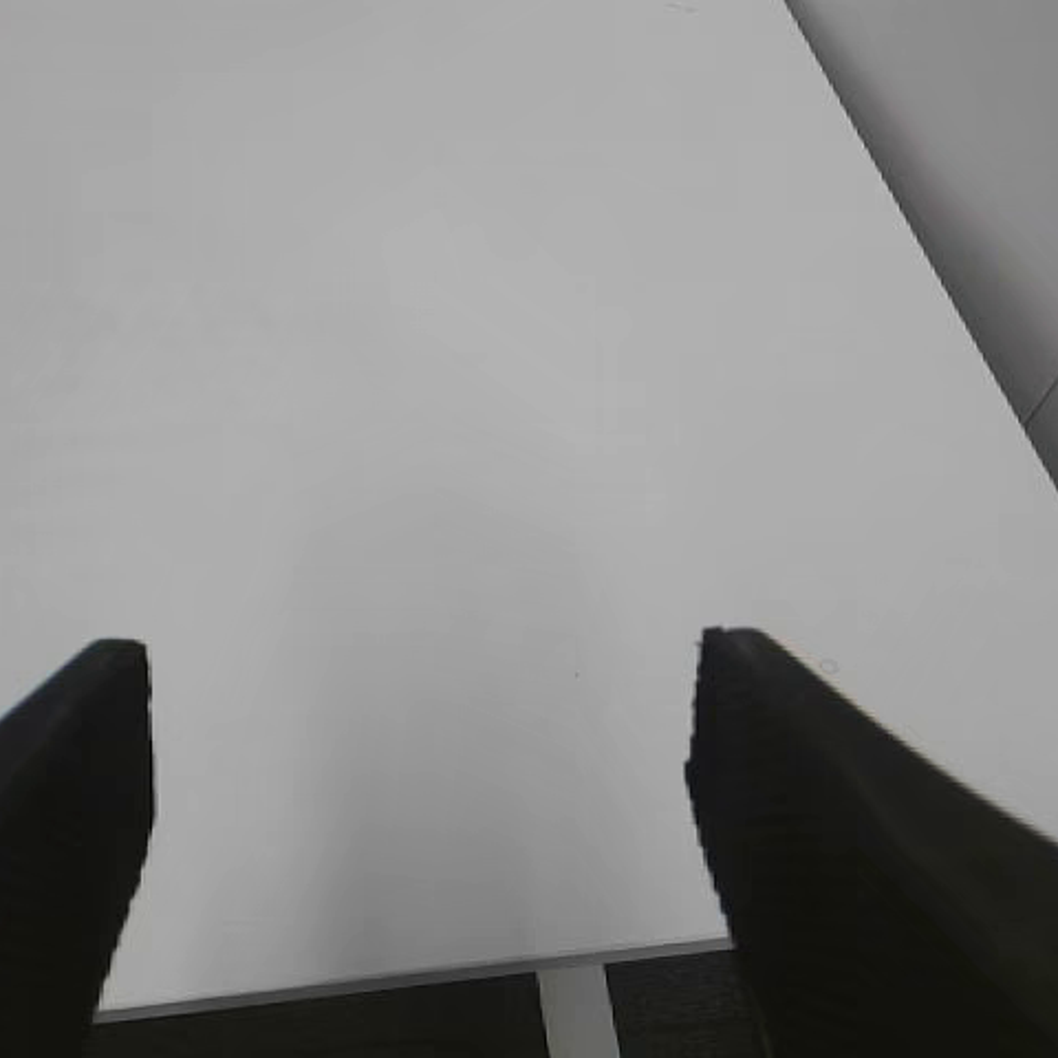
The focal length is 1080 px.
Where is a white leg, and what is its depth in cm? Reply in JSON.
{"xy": [571, 1015], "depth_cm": 32.7}
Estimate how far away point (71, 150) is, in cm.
52.1
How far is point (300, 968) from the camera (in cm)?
31.2
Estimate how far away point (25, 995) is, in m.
0.086
